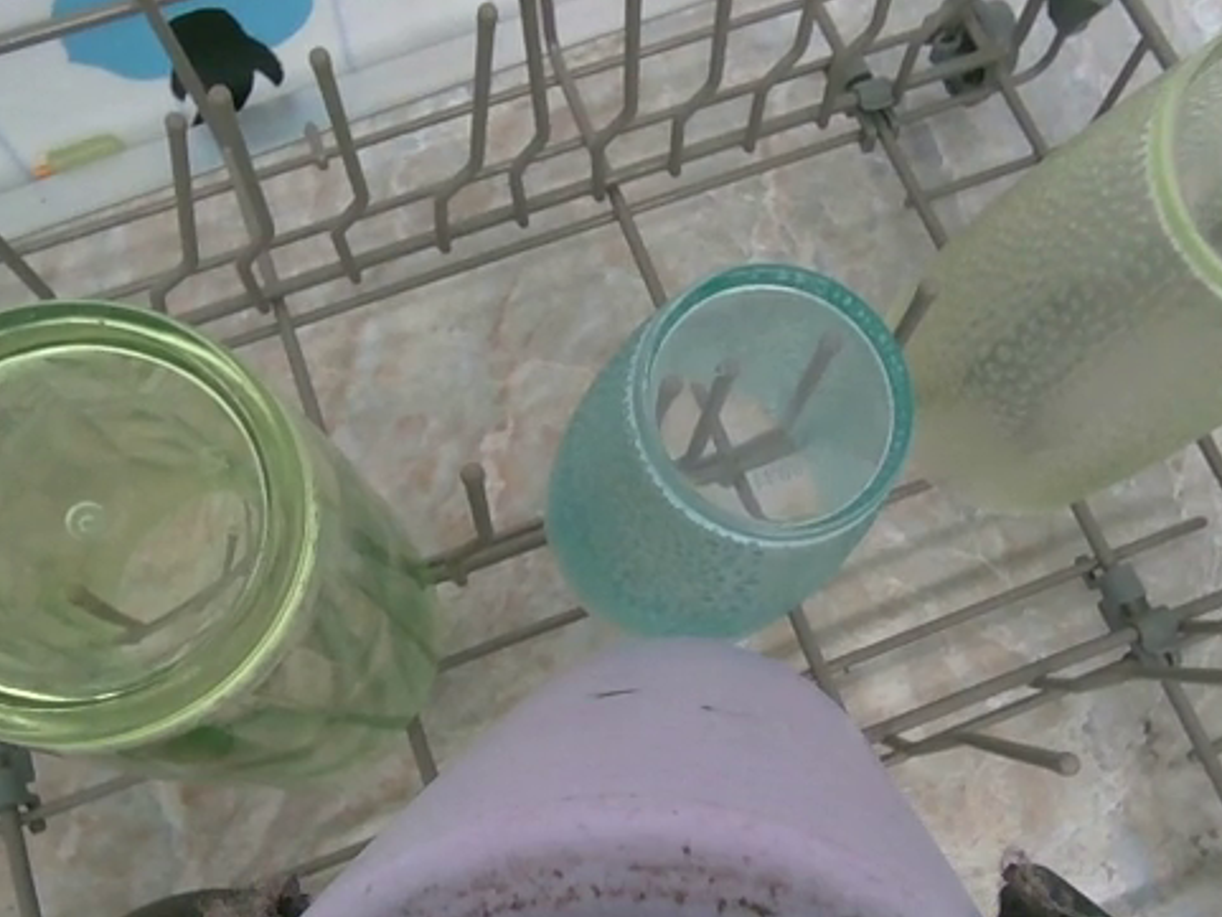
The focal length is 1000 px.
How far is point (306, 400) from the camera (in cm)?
33.1
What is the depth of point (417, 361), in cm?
33.8
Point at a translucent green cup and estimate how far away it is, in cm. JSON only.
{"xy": [174, 582], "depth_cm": 13.8}
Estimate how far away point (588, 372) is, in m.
0.337
